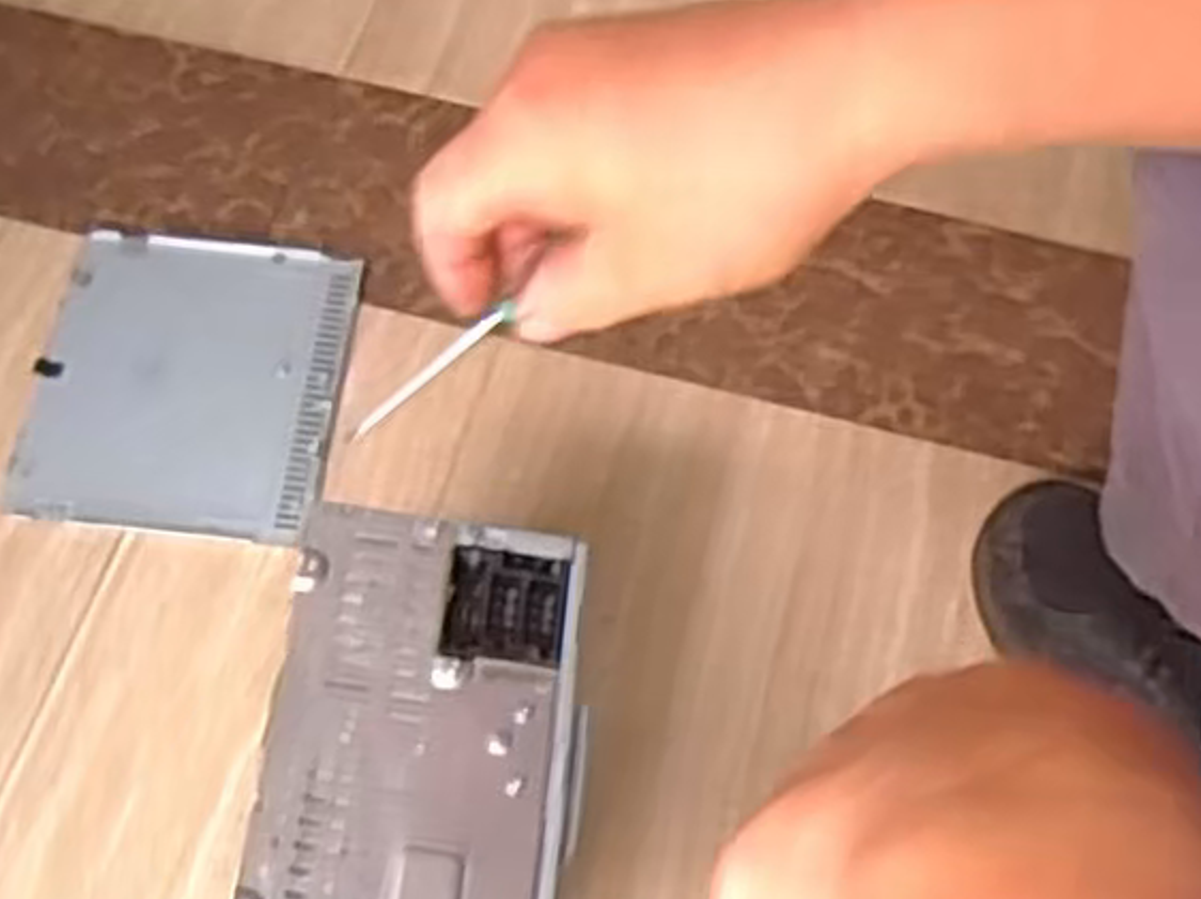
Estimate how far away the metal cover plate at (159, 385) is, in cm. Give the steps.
Opposite edges: (215, 240), (155, 531)
Real span ≈ 15.7 cm
Apparent span = √((215 − 155)² + (531 − 240)²) = 297 px
Focal length ≈ 1540 px
Depth = focal length × real span / apparent span = 1540 × 15.7 / 297 = 81.4 cm
